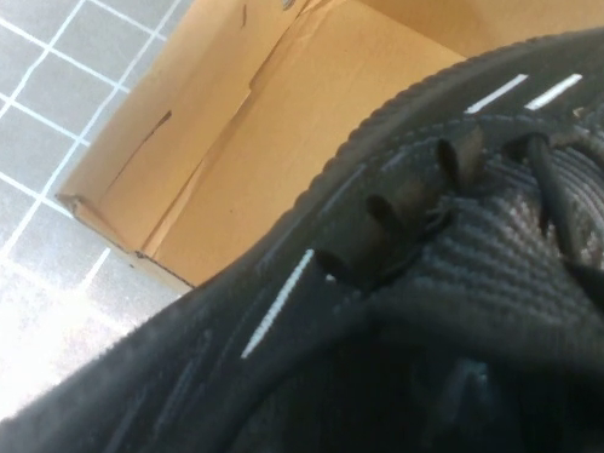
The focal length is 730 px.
Operator: Camera distance of the spot at (279, 4)?
1: 20.1 inches 2: 10.2 inches 3: 14.3 inches
Robot: 3
Operator: how far away is the spot at (104, 202) from the spot at (41, 202)
1: 2.9 inches 2: 5.6 inches
Robot: 2
Operator: Is the spot at (166, 145) more distant from the camera than 6 inches?
1: Yes 2: No
Robot: 1
Operator: which is deeper the spot at (104, 202) or the spot at (56, 332)
1: the spot at (104, 202) 2: the spot at (56, 332)
Robot: 2
Operator: How far from the spot at (56, 332) is the spot at (279, 4)?
1: 4.9 inches 2: 8.4 inches
Robot: 2
Operator: depth of the spot at (41, 202)
1: 16.6 inches 2: 32.9 inches 3: 23.4 inches
Robot: 1
Operator: What's the straight distance from the spot at (166, 145) over to the spot at (168, 202)?
1: 2.2 inches 2: 4.8 inches 3: 7.1 inches 4: 3.2 inches
Robot: 1
